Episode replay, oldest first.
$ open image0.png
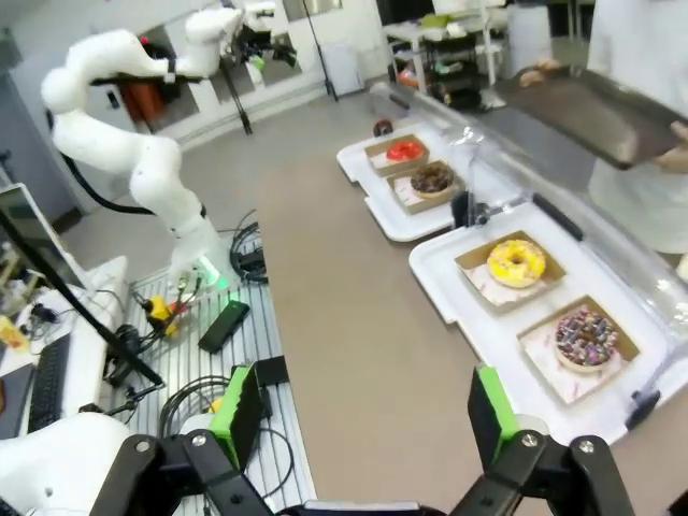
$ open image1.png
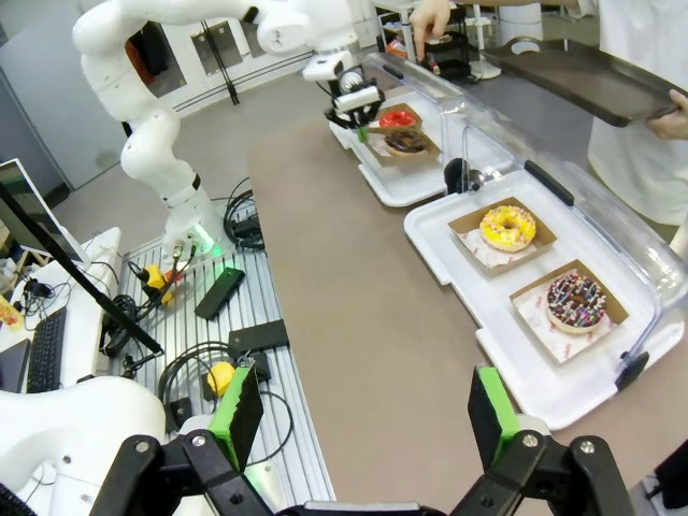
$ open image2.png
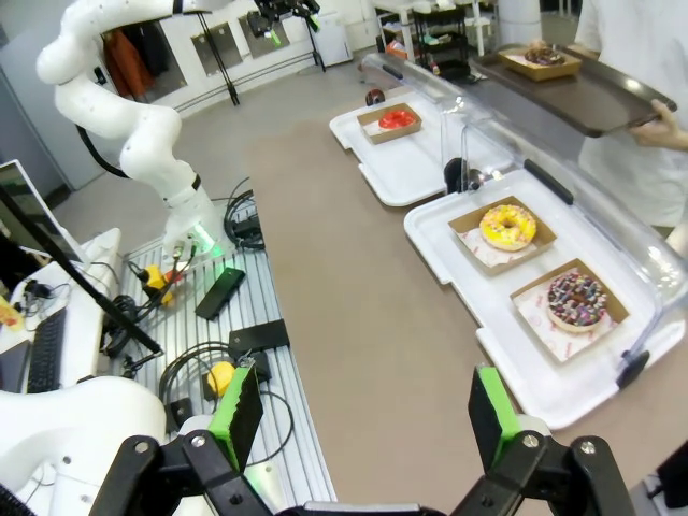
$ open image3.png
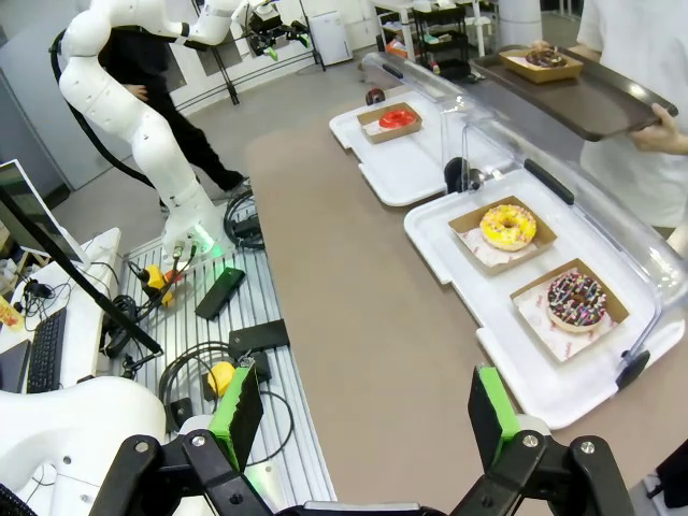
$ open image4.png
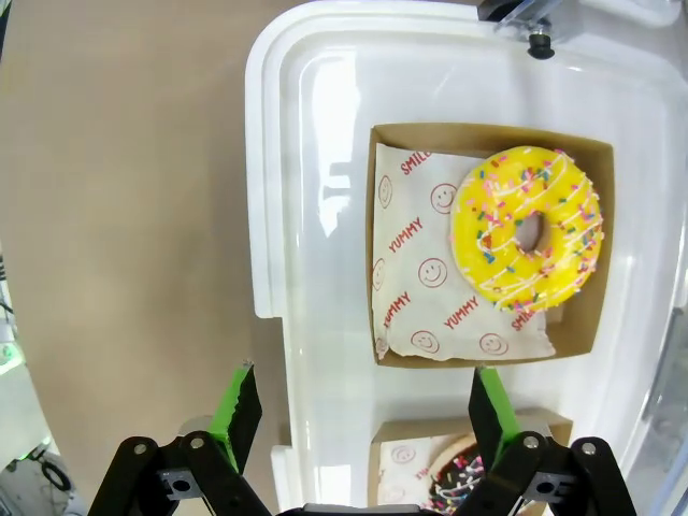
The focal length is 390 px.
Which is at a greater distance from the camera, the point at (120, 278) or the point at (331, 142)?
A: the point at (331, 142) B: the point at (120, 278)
B
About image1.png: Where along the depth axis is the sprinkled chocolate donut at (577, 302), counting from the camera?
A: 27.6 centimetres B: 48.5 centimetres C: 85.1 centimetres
B
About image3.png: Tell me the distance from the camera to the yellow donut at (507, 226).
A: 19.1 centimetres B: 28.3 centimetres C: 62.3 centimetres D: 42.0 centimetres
C
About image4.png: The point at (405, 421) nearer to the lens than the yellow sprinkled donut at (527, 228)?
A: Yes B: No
B
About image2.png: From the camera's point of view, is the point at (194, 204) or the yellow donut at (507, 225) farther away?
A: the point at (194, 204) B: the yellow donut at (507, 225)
A
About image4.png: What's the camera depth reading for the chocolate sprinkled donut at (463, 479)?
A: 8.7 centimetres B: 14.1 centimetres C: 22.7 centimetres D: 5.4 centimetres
C
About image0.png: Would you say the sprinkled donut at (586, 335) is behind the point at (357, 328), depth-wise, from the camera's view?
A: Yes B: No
B
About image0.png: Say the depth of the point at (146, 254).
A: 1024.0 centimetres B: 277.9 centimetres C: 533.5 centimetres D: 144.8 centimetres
B
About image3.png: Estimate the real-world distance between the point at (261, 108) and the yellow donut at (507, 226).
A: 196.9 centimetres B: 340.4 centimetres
B
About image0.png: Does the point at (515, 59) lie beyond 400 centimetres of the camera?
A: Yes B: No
B
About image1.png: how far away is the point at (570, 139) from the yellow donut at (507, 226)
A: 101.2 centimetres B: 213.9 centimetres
B
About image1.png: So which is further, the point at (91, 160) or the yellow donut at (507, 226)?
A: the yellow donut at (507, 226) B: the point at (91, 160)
B
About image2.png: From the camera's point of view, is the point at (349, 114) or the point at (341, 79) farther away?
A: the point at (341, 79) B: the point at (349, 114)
A
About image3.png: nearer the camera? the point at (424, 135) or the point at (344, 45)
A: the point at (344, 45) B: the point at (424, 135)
B
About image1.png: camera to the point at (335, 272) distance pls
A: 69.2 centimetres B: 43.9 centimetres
A
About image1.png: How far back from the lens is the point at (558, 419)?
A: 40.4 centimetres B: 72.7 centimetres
A
